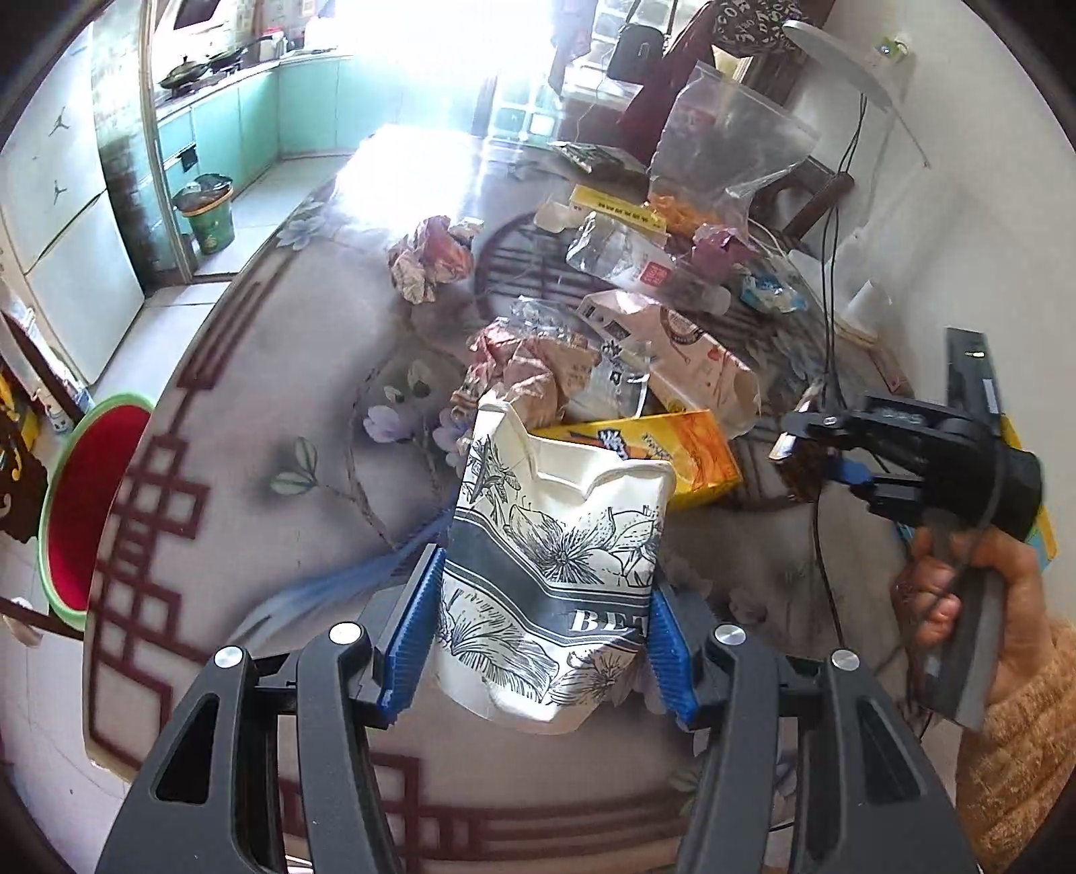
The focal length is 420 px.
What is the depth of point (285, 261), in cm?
31.1
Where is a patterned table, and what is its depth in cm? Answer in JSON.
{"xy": [270, 471], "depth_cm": 21.8}
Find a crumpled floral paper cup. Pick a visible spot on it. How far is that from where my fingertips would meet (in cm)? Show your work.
Where the fingertips would meet: pixel (538, 560), depth ≈ 13.1 cm
Crumpled floral paper cup: pixel (555, 579), depth ≈ 10.3 cm
Forward = object depth - fingertip depth = 10.3 - 13.1 = -2.8 cm
Right of the fingertips ≈ 0.5 cm
Down from the fingertips ≈ -0.2 cm
Total distance = √(forward² + right² + down²) = √((-2.8)² + 0.5² + (-0.2)²) = 2.9 cm
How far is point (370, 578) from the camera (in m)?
0.205
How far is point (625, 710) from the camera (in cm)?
19.8
